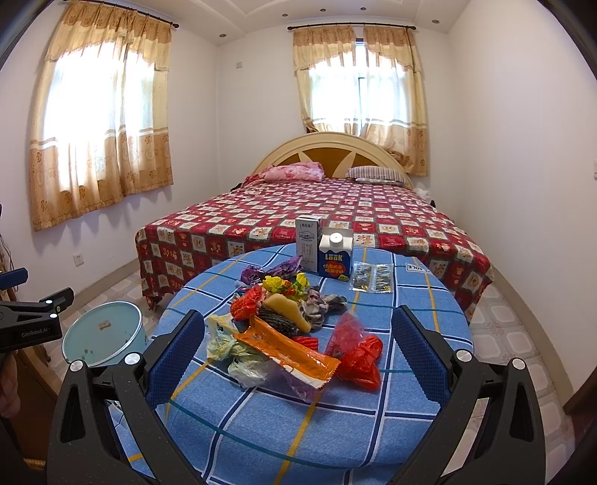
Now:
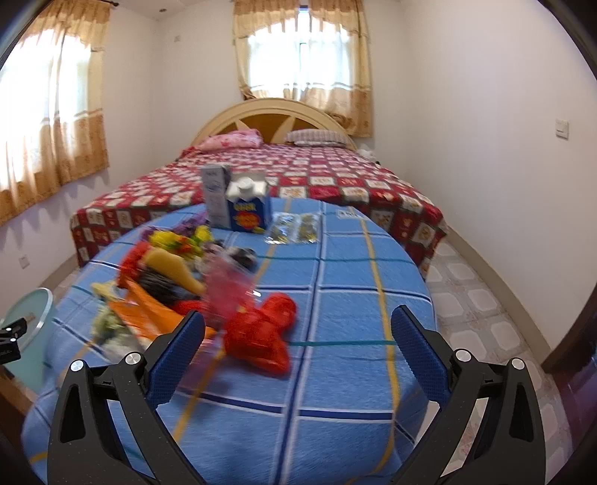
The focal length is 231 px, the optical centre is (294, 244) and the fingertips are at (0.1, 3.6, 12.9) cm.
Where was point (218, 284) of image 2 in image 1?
[344, 330]
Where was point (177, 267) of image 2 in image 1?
[294, 310]
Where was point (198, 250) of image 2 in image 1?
[300, 294]
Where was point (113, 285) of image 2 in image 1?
[230, 318]
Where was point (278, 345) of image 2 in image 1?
[375, 370]
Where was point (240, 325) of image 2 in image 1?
[353, 357]
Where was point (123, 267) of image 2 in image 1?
[247, 306]
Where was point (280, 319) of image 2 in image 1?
[375, 353]
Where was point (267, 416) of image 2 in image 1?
[366, 416]
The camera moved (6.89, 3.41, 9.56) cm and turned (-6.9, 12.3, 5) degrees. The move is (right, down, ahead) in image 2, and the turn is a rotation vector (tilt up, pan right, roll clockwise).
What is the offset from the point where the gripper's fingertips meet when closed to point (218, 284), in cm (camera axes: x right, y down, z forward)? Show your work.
Match in image 1: (344, 330)
Lens distortion: too large to triangulate
Depth by eye ≈ 17.2 cm
Right of the camera ≈ -6.0 cm
Down from the camera ≈ 3.1 cm
From the fingertips = (right, down, depth) − fingertips = (-6.0, 3.1, 17.2) − (0.1, 3.6, 12.9) = (-6.1, -0.5, 4.3) cm
Between the fingers? no
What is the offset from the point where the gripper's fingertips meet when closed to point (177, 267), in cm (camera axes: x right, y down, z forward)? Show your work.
Match in image 1: (294, 310)
Lens distortion: too large to triangulate
Depth by eye ≈ 24.3 cm
Right of the camera ≈ -13.6 cm
Down from the camera ≈ 2.6 cm
From the fingertips = (right, down, depth) − fingertips = (-13.6, 2.6, 24.3) − (0.1, 3.6, 12.9) = (-13.7, -1.0, 11.4) cm
Between the fingers? no
